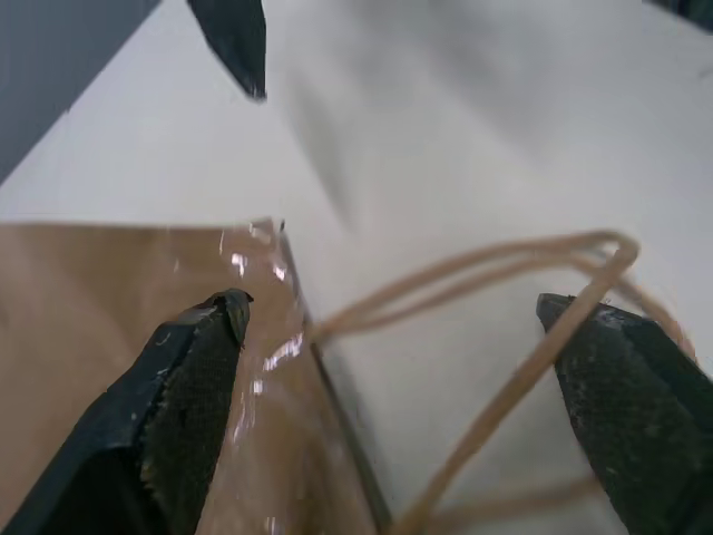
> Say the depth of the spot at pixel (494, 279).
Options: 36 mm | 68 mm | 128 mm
128 mm
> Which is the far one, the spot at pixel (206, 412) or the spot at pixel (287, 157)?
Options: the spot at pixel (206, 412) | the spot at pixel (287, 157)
the spot at pixel (287, 157)
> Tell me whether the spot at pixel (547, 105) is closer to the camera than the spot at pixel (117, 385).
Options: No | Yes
No
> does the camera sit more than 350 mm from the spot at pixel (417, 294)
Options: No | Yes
No
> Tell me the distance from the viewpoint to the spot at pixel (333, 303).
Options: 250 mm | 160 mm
160 mm
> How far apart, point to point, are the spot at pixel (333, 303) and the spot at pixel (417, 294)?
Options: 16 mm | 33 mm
33 mm
